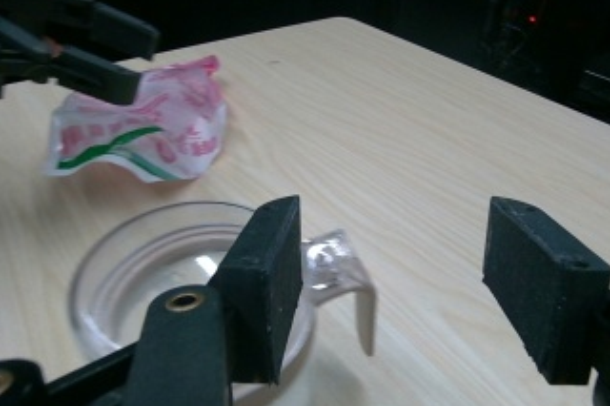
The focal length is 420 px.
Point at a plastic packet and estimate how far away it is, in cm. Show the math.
Location: (157, 136)
Opposite edges: (49, 142), (226, 113)
Size in pixels = √((226 − 49)² + (142 − 113)²) = 179 px
True size ≈ 13.6 cm
Distance = focal length × true size / size in pixels = 420 × 13.6 / 179 = 31.9 cm
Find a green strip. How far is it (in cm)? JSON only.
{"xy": [98, 149], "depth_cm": 28.7}
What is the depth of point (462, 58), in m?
1.587
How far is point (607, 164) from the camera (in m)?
0.407
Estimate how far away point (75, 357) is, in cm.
22.2
